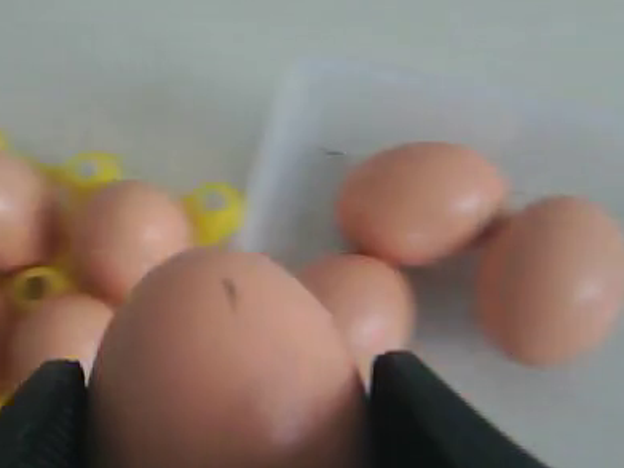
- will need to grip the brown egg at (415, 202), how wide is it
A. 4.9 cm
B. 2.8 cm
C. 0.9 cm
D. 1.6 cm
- A.
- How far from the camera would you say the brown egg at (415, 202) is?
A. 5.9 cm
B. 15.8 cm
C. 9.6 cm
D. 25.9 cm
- D.
